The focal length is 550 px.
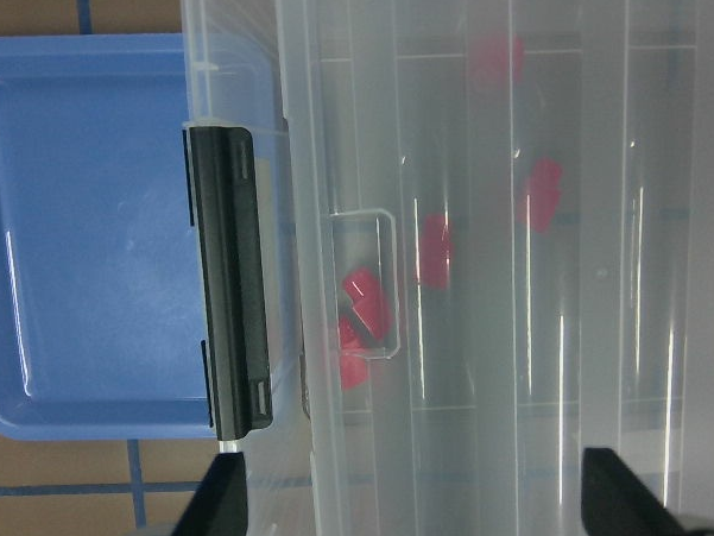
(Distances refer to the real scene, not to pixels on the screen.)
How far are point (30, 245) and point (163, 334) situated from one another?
0.134 metres

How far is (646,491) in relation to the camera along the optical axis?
119 millimetres

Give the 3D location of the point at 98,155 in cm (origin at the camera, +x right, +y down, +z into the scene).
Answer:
(-21.5, -9.4, 46.0)

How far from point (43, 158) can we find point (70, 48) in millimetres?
95

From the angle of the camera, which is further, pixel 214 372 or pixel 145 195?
pixel 145 195

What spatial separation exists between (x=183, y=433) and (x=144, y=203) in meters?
0.199

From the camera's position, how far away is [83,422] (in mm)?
484

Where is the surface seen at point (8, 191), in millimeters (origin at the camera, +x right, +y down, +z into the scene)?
(-291, -64, 466)

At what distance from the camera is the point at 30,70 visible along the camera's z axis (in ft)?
1.451

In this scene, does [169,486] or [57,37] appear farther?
[169,486]

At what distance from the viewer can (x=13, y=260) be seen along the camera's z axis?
1.563 feet

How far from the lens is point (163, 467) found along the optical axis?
510 millimetres

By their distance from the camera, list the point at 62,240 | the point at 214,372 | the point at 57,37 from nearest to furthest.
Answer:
1. the point at 214,372
2. the point at 57,37
3. the point at 62,240

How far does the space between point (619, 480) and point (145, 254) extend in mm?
428

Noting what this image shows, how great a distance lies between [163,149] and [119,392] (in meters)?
0.219

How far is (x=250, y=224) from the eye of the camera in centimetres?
30.6

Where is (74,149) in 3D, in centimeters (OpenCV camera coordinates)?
(-23.4, -9.9, 46.0)

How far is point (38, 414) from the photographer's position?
0.489m

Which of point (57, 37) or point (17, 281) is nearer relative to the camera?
point (57, 37)

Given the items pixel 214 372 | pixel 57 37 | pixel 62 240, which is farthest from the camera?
pixel 62 240

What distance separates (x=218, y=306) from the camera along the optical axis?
0.301 meters

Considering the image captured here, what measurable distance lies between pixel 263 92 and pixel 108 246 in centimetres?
19.6

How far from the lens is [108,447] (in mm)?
507
